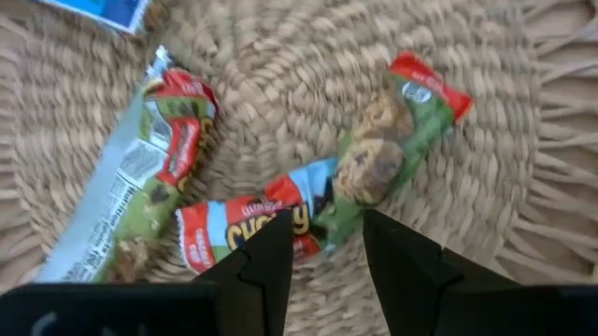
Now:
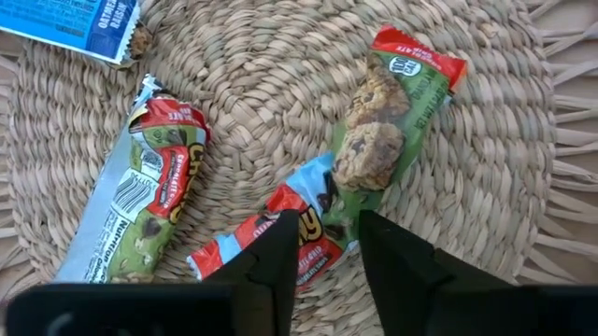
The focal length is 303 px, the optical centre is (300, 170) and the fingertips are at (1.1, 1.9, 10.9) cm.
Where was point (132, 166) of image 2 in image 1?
[140, 136]
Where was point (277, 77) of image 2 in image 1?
[285, 58]
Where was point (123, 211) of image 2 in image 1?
[131, 178]
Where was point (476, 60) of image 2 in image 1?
[472, 54]
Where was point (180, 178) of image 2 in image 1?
[190, 149]
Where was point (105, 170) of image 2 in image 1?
[112, 138]
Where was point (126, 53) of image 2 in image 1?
[140, 24]
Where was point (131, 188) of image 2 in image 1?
[138, 156]
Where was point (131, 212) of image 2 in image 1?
[138, 179]
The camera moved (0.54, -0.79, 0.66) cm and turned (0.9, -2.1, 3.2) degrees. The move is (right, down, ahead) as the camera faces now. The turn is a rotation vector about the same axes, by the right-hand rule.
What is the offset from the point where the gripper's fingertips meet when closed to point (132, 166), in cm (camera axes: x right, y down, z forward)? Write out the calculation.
Match in image 1: (140, 136)
Lens distortion: small
Corrected for the turn = (140, 136) rotated by (-0.9, 2.1, -3.2) degrees = (153, 150)
Shift in x = 153 - 132 = 21 px
Pixels from centre = 153 - 300 = -147 px
Depth = (focal length * move right - pixels from centre * move ahead) / shift = (303 * 0.54 - (-147) * 0.66) / 21 = (163.62 - (-97.02)) / 21 = 260.64 / 21 = 12.4 cm
Right of the camera = (x - centre x) * depth / focal length = (132 - 300) * 12.4 / 303 = -6.9 cm
Down from the camera = (y - centre y) * depth / focal length = (166 - 170) * 12.4 / 303 = -0.2 cm
Offset = (right, down, depth) - fingertips = (-6.9, -0.2, 12.4) - (1.1, 1.9, 10.9) = (-8.0, -2.1, 1.5) cm
Between the fingers? no
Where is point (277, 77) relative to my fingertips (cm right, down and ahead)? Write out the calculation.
Match in image 1: (285, 58)
Lens distortion: small
Corrected for the turn = (285, 58) rotated by (-0.9, 2.1, -3.2) degrees = (290, 64)
Shift in x = 290 - 277 = 13 px
Pixels from centre = 290 - 300 = -10 px
Depth = (focal length * move right - pixels from centre * move ahead) / shift = (303 * 0.54 - (-10) * 0.66) / 13 = (163.62 - (-6.6)) / 13 = 170.22 / 13 = 13.1 cm
Right of the camera = (x - centre x) * depth / focal length = (277 - 300) * 13.1 / 303 = -1.0 cm
Down from the camera = (y - centre y) * depth / focal length = (77 - 170) * 13.1 / 303 = -4.0 cm
Offset = (right, down, depth) - fingertips = (-1.0, -4.0, 13.1) - (1.1, 1.9, 10.9) = (-2.1, -5.9, 2.2) cm
Between the fingers? no
